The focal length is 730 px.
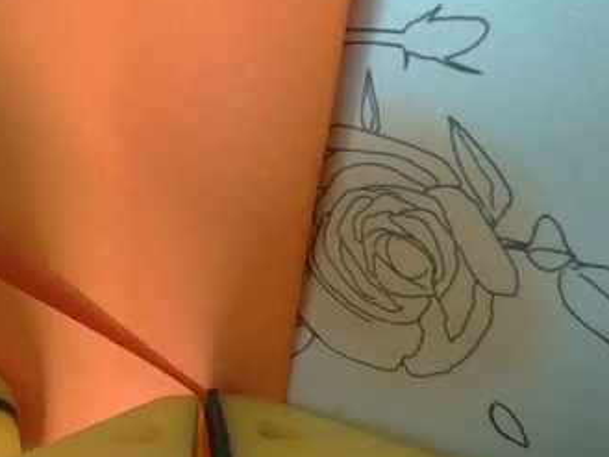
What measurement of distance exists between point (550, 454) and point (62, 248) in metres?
0.063

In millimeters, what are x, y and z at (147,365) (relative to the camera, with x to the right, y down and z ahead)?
(-21, 18, 97)

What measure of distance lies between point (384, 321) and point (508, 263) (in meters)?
0.015

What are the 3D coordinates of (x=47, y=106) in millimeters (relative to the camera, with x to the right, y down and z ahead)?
(-32, -15, 87)

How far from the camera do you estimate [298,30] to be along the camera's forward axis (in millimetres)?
69

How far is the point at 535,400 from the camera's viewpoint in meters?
0.073

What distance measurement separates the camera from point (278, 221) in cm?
7.9

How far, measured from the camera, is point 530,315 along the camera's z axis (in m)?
0.070

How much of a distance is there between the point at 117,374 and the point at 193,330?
1.7 cm

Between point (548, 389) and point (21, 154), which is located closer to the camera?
point (548, 389)

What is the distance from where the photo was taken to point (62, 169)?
0.090 metres

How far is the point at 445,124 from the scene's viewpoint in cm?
6.8

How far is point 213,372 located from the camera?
91 millimetres

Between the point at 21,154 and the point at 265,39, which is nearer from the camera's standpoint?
the point at 265,39

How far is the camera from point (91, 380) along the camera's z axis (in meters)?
0.103

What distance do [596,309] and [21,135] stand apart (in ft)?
0.229

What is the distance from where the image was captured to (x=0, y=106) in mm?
91

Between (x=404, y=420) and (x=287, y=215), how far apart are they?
0.025 metres

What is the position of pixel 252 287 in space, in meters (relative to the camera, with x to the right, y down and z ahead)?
(-0.006, 0.007, 0.084)

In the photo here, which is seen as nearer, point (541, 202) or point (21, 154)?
point (541, 202)
